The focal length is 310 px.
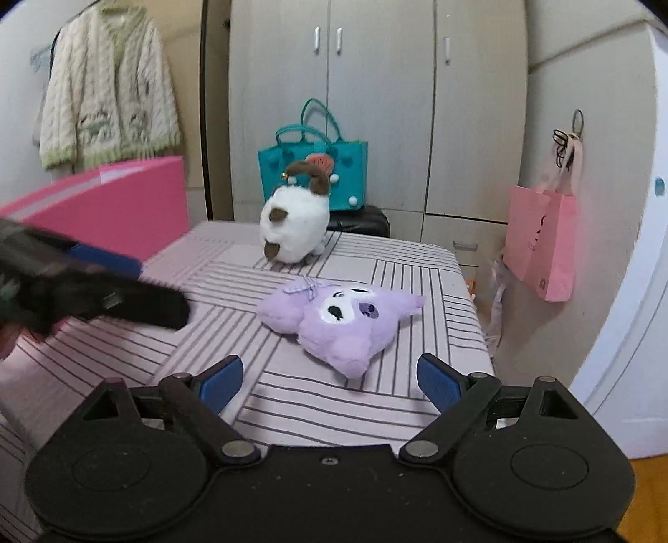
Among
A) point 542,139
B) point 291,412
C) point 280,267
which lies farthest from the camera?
point 542,139

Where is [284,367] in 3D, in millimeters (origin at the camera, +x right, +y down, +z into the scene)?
(-29, 52, 199)

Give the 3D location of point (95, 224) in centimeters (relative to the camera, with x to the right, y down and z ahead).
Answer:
(-23.6, -6.6, 24.5)

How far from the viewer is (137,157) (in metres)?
0.897

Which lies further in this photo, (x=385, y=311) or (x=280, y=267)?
(x=280, y=267)

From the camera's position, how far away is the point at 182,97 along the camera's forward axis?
0.991 meters

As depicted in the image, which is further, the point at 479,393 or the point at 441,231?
the point at 441,231

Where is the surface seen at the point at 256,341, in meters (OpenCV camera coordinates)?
(-0.052, 0.038, 0.221)

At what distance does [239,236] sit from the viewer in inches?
15.82

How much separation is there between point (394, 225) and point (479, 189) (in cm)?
34.2

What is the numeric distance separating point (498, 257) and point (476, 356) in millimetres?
968

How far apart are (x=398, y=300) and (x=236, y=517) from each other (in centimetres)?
20.7

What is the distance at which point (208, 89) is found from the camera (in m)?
1.008

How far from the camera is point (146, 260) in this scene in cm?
33.7

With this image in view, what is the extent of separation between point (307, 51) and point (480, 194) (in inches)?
30.45

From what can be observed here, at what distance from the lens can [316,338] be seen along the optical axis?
188 millimetres

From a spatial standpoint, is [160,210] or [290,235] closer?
[290,235]

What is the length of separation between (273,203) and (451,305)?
198 mm

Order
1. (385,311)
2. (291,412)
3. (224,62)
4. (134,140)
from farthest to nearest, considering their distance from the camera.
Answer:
(224,62) > (134,140) > (385,311) > (291,412)

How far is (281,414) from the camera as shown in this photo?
165 mm

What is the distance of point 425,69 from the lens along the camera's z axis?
0.786 meters

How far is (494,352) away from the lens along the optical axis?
1.076 meters

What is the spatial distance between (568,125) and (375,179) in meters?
0.668
